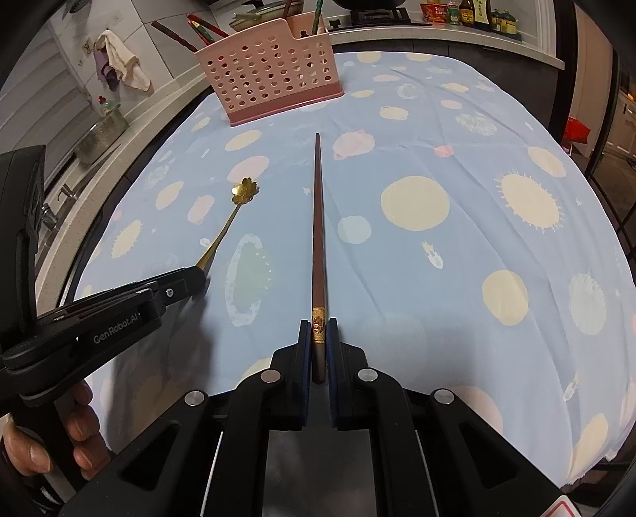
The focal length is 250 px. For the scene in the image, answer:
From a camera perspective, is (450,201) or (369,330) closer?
(369,330)

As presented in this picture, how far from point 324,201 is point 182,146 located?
328 millimetres

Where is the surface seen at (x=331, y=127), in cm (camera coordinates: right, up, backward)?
(1.3, 15.6, -24.4)

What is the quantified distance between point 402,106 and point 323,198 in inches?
7.21

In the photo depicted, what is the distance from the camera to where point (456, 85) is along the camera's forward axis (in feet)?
0.872

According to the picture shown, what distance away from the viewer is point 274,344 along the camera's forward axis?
0.450 feet

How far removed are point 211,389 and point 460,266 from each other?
172mm

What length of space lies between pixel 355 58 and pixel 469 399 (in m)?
0.592

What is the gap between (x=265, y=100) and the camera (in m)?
0.297

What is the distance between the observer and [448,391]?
6.6 centimetres

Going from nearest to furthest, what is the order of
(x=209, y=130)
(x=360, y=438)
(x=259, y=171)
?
(x=360, y=438)
(x=259, y=171)
(x=209, y=130)

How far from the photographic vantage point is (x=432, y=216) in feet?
0.512

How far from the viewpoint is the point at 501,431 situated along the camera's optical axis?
3.08 inches

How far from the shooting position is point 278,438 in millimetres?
108

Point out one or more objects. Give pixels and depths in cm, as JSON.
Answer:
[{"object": "chopstick", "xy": [318, 223], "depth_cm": 17.1}]

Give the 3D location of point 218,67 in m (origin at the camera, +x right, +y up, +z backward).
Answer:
(-0.142, 0.281, -0.239)

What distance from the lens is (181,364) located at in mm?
144

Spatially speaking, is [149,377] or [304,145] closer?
[149,377]
